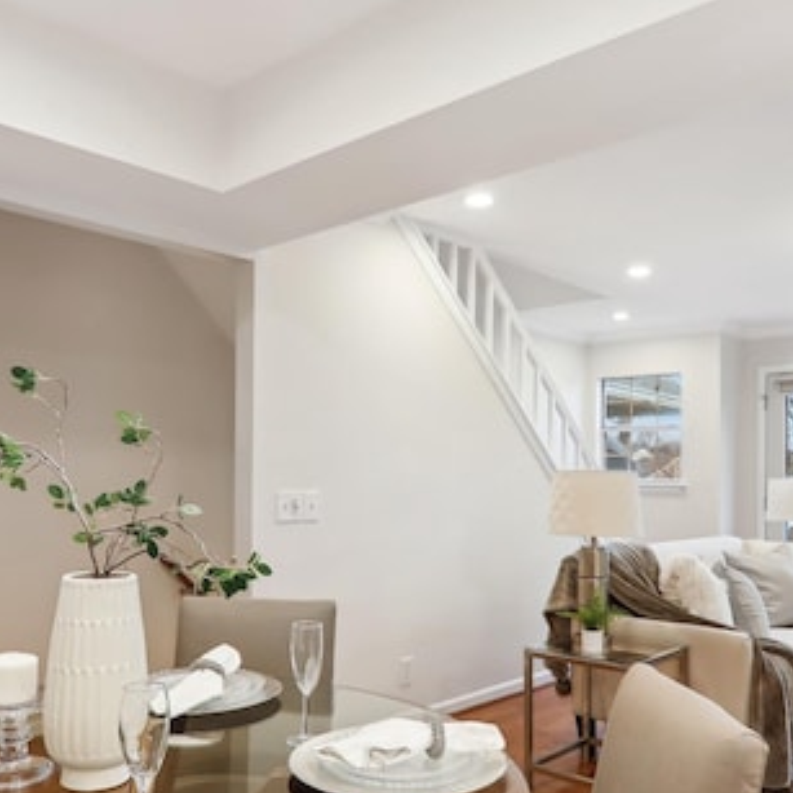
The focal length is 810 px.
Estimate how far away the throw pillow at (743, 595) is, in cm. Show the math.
Edge pixels: (719, 563), (768, 638)
Real span ≈ 41.4 cm
Span in pixels = √((768 - 719)² + (638 - 563)²) = 90 px
Distance = focal length · real span / span in pixels = 810 · 41.4 / 90 = 372.6 cm
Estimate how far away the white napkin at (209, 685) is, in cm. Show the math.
Edge pixels: (235, 647), (173, 717)
Real span ≈ 18.9 cm
Span in pixels = √((235 - 173)² + (717 - 647)²) = 94 px
Distance = focal length · real span / span in pixels = 810 · 18.9 / 94 = 162.9 cm
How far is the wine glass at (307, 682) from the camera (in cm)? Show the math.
Edge pixels: (306, 618), (306, 740)
Real span ≈ 22.6 cm
Span in pixels = 740 - 618 = 122 px
Distance = focal length · real span / span in pixels = 810 · 22.6 / 122 = 150.0 cm
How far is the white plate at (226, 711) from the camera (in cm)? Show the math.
Edge pixels: (154, 680), (280, 681)
Real span ≈ 27.1 cm
Span in pixels = √((280 - 154)² + (681 - 680)²) = 126 px
Distance = focal length · real span / span in pixels = 810 · 27.1 / 126 = 174.2 cm
